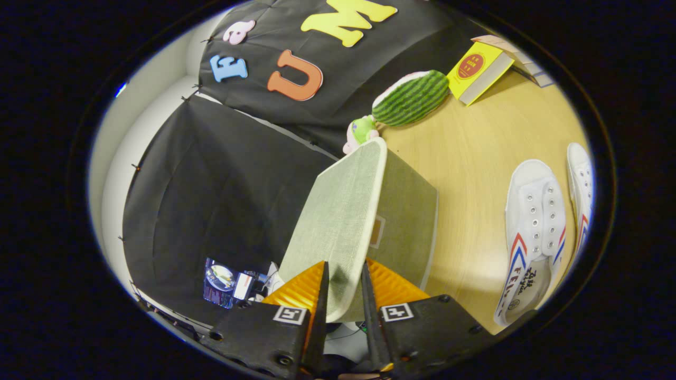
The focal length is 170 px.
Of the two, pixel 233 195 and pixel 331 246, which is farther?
pixel 233 195

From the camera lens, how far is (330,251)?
165 millimetres

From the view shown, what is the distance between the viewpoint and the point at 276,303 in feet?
0.234

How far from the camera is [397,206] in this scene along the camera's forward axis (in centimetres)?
19.3

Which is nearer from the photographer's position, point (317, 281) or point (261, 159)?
point (317, 281)

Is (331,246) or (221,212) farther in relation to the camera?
(221,212)

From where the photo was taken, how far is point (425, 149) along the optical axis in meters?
0.383

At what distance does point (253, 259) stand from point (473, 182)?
1.216 m

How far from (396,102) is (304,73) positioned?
49.2 cm

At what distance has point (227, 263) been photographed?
2.762 ft

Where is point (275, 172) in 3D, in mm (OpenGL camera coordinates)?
(-408, 135, -971)

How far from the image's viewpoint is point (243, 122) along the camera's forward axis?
2.788ft

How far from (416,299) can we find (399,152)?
47.5cm

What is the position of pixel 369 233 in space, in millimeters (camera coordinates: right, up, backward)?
(22, -39, -134)

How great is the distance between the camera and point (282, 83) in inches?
24.95

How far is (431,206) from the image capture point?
26.1cm

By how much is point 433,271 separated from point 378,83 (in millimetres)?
747
